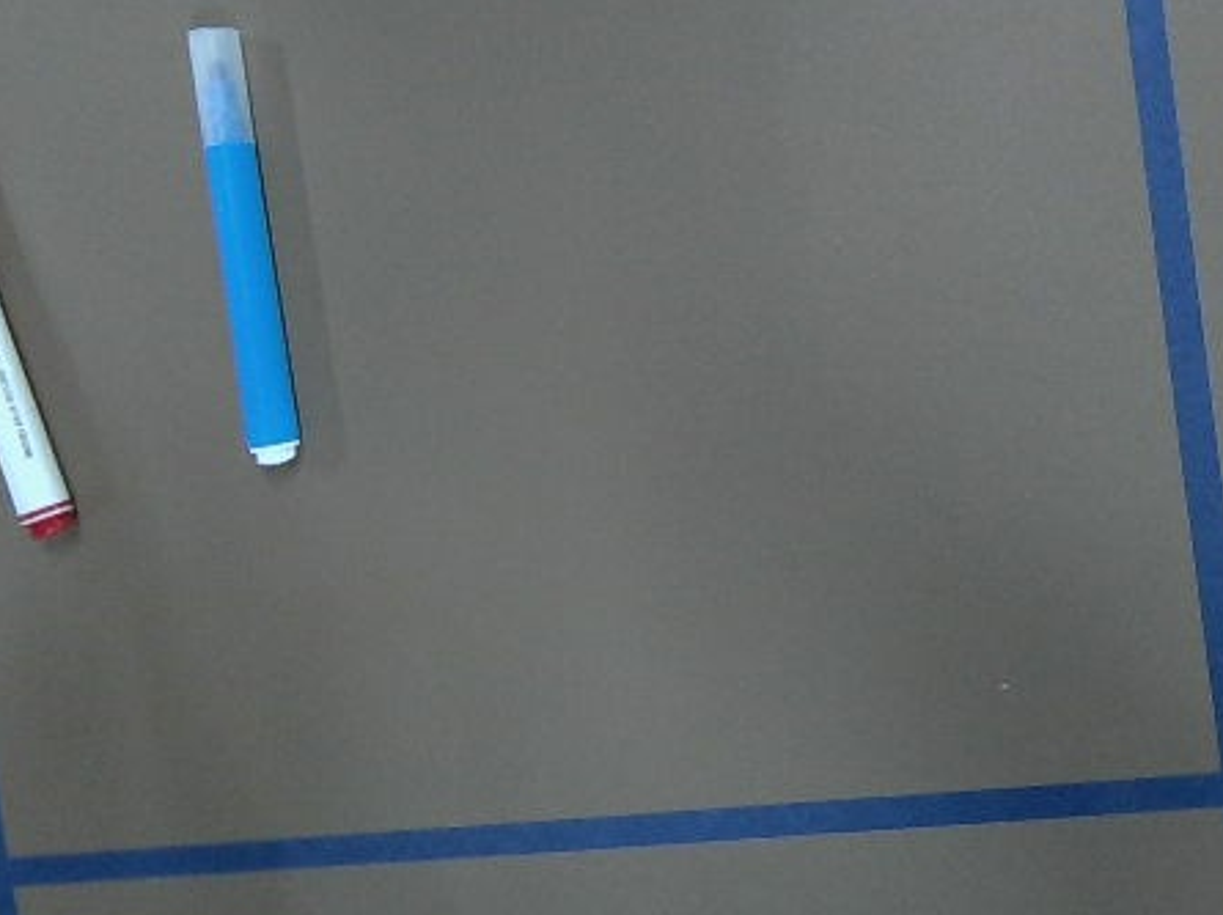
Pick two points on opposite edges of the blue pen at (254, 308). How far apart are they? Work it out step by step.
Physical span ≈ 13.3 cm
Edge pixels: (213, 29), (277, 464)
Span in pixels = √((277 − 213)² + (464 − 29)²) = 440 px
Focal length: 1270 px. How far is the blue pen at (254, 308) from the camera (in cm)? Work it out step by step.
Depth = focal length × physical span / span in pixels = 1270 × 13.3 / 440 = 38.4 cm
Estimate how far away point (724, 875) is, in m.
0.38
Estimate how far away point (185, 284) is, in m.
0.40
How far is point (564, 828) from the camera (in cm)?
38.7
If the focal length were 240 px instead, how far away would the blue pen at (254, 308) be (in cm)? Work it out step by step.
Depth = focal length × physical span / span in pixels = 240 × 13.3 / 440 = 7.3 cm
